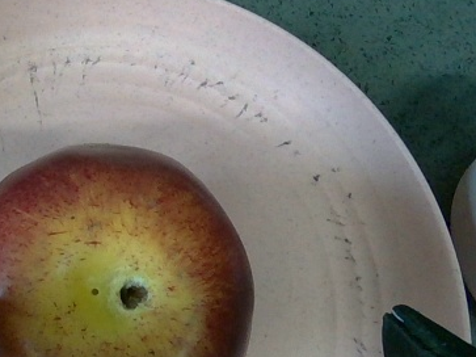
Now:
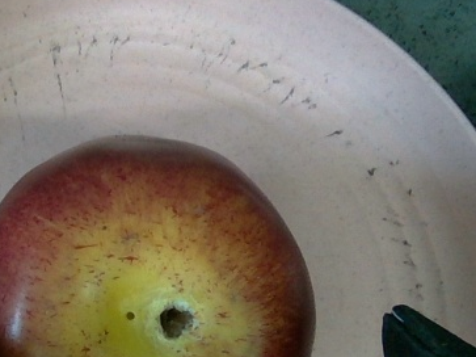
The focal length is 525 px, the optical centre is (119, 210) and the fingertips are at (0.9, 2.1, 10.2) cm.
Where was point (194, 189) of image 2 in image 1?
[148, 186]
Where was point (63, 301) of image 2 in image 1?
[38, 278]
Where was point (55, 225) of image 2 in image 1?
[31, 216]
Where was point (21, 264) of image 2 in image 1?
[3, 249]
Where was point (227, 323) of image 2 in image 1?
[175, 295]
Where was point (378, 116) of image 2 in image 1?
[321, 128]
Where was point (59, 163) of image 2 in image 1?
[35, 166]
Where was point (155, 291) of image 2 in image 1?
[115, 270]
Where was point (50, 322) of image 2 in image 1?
[27, 296]
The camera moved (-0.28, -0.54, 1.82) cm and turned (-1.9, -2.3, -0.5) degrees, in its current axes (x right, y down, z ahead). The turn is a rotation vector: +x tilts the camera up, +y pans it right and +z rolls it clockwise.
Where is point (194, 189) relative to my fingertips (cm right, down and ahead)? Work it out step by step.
In image 1: (148, 186)
Lens distortion: small
Without the rotation = (148, 186) rotated by (1.9, 2.3, 0.5) degrees = (170, 169)
Shift in x = 170 - 194 = -24 px
Pixels from centre = 170 - 119 = 51 px
Depth = (focal length * move right - pixels from centre * move ahead) / shift = (525 * (-0.28) - 51 * 1.82) / (-24) = (-147 - 92.82) / (-24) = -239.82 / (-24) = 10.0 cm
Right of the camera = (x - centre x) * depth / focal length = (194 - 119) * 10.0 / 525 = 1.4 cm
Down from the camera = (y - centre y) * depth / focal length = (189 - 210) * 10.0 / 525 = -0.4 cm
Offset = (right, down, depth) - fingertips = (1.4, -0.4, 10.0) - (0.9, 2.1, 10.2) = (0.5, -2.5, -0.2) cm
Between the fingers? no
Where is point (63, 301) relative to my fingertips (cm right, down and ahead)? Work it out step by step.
In image 1: (38, 278)
Lens distortion: small
Without the rotation = (38, 278) rotated by (1.9, 2.3, 0.5) degrees = (59, 259)
Shift in y = 259 - 301 = -42 px
Pixels from centre = 259 - 210 = 49 px
Depth = (focal length * move down - pixels from centre * move ahead) / shift = (525 * (-0.54) - 49 * 1.82) / (-42) = (-283.5 - 89.18) / (-42) = -372.68 / (-42) = 8.9 cm
Right of the camera = (x - centre x) * depth / focal length = (63 - 119) * 8.9 / 525 = -0.9 cm
Down from the camera = (y - centre y) * depth / focal length = (301 - 210) * 8.9 / 525 = 1.5 cm
Offset = (right, down, depth) - fingertips = (-0.9, 1.5, 8.9) - (0.9, 2.1, 10.2) = (-1.8, -0.6, -1.3) cm
Between the fingers? maybe
